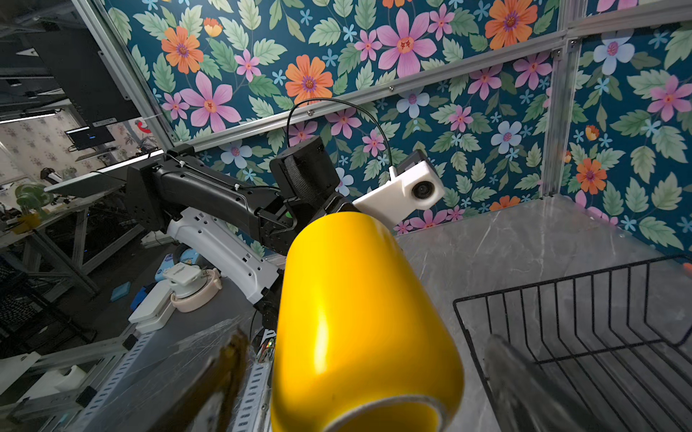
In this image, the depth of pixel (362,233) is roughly 13.5 centimeters.
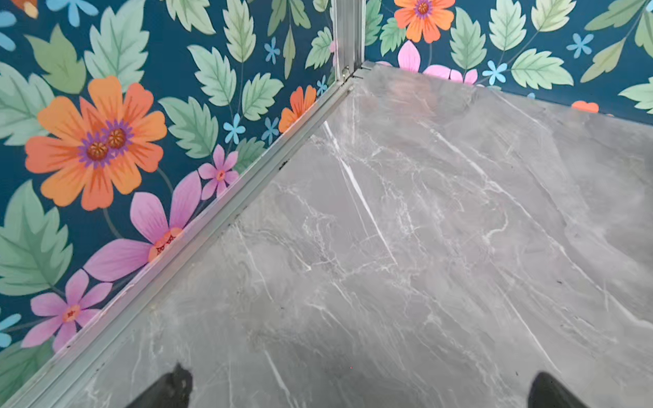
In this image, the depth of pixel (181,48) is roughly 32.3 centimeters.
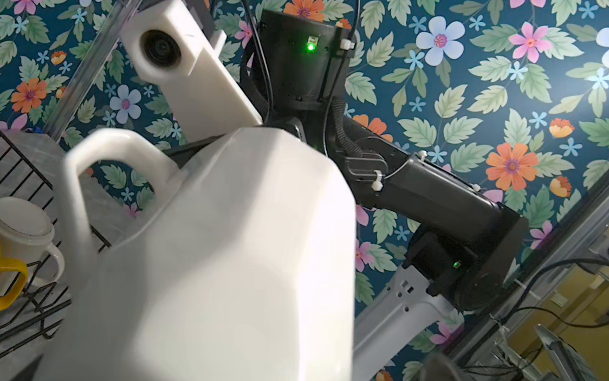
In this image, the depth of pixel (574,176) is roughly 78.1 centimeters.
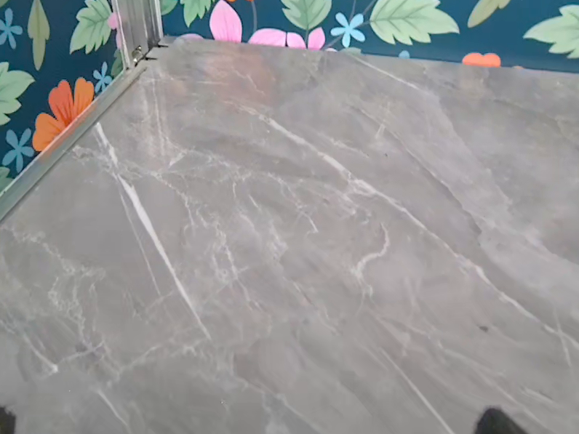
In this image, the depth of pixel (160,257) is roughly 26.3 centimeters.
